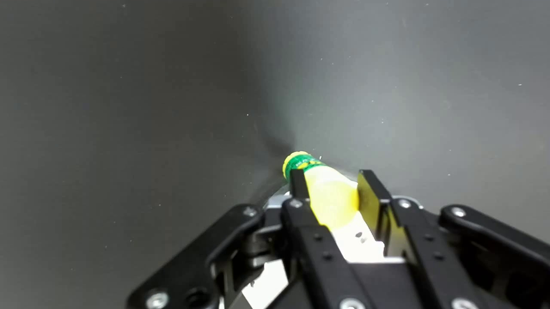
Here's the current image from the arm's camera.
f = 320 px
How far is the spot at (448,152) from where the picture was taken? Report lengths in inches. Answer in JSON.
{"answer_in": 12.6}
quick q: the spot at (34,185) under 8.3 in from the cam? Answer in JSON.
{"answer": false}
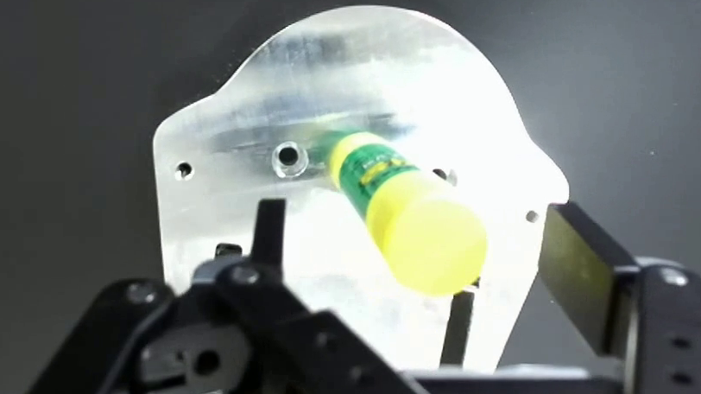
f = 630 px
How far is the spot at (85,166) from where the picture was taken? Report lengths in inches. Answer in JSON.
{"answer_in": 11.3}
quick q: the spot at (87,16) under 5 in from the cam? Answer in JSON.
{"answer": false}
